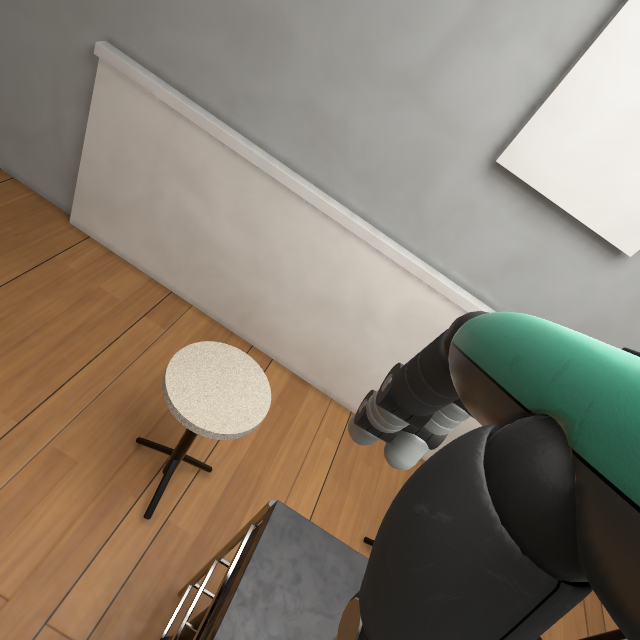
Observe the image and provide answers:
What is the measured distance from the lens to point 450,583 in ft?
0.294

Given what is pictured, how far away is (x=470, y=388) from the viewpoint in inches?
4.98

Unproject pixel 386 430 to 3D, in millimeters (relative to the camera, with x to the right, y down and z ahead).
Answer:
(31, 52, 220)

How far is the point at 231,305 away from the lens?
96.07 inches

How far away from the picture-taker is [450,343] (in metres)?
0.157

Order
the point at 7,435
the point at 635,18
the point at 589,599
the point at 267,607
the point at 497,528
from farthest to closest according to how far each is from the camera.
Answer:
the point at 589,599 → the point at 7,435 → the point at 635,18 → the point at 267,607 → the point at 497,528

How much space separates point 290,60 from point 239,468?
1.658 m

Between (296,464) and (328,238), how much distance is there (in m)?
1.049

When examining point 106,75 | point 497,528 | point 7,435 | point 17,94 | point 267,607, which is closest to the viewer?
point 497,528

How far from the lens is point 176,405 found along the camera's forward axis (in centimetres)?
133.9

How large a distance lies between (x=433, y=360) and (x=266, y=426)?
7.079ft

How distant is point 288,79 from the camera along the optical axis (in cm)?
179.8

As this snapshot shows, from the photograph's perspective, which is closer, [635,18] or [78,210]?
[635,18]

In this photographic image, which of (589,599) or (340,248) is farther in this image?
(589,599)

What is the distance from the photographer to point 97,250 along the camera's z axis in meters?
2.460

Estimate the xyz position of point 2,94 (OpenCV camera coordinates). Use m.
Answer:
(-1.523, -1.081, 2.251)

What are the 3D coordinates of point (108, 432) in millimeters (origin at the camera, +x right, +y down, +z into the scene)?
(-841, 447, 1867)

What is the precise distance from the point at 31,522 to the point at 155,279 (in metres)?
1.310

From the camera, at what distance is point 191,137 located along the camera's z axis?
6.567 feet

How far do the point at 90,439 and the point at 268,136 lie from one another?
4.600ft

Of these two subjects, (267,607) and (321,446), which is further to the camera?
(321,446)

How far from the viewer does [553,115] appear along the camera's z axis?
1533 millimetres

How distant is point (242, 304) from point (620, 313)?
5.536ft
